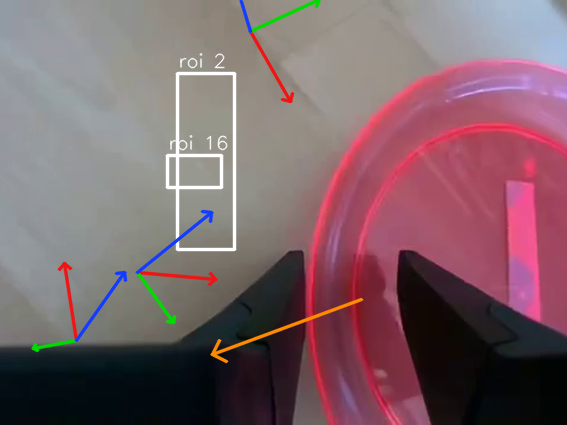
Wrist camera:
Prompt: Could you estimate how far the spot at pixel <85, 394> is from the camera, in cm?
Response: About 3.6 cm.

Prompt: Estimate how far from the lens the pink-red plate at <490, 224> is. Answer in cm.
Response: About 13.0 cm.

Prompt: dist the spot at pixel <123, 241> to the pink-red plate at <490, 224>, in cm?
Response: About 11.9 cm.

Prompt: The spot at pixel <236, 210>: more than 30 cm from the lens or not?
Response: No.

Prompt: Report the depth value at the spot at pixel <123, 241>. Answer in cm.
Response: About 10.7 cm.

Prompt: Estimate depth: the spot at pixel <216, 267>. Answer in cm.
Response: About 11.0 cm.

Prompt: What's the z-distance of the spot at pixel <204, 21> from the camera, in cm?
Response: About 12.3 cm.

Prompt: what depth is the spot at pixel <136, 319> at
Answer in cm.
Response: About 10.4 cm.

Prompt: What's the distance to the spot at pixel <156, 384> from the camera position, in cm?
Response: About 3.5 cm.

